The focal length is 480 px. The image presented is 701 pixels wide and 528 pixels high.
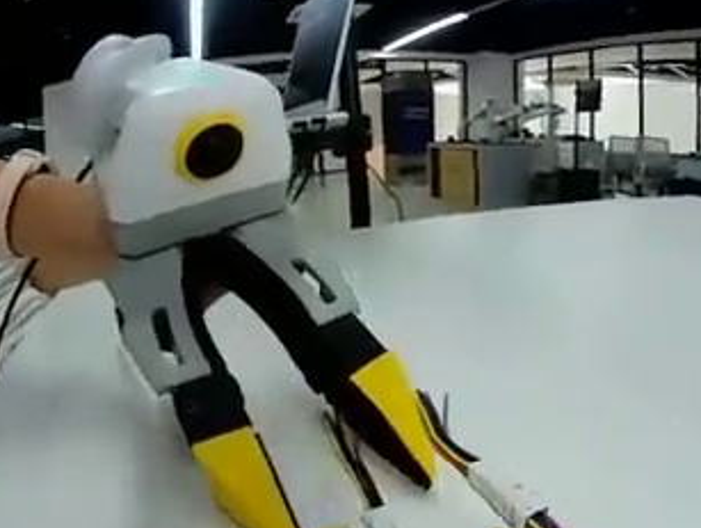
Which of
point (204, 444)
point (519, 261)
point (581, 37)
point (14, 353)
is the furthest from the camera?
point (581, 37)

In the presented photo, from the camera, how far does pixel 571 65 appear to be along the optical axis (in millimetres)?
5592

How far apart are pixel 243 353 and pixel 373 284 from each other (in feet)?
0.493

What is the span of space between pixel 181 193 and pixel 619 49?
667.1 centimetres

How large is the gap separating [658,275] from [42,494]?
1.615ft

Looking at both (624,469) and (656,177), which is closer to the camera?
(624,469)

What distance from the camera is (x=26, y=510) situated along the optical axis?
6.16 inches

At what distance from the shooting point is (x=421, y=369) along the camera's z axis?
260 millimetres

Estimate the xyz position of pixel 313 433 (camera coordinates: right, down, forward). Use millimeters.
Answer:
(-18, 77, 209)

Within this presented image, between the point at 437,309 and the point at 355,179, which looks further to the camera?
the point at 355,179

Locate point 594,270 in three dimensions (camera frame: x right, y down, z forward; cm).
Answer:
(22.7, 0.2, 40.7)

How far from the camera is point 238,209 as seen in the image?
186 mm

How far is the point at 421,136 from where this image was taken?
5.846 meters

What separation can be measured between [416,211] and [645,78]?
3459mm

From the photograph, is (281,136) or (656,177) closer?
(281,136)

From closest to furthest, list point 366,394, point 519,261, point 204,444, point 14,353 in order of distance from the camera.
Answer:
point 204,444 → point 366,394 → point 14,353 → point 519,261

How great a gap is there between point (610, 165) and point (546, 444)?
5642 mm

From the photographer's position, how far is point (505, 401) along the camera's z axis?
0.217 metres

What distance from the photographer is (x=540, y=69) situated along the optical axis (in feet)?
19.370

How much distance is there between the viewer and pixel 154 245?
177 millimetres

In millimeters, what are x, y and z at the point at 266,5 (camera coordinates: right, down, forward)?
(-1010, -2915, 4800)

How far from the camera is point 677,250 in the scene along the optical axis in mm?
471

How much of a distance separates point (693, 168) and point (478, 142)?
2.263 meters
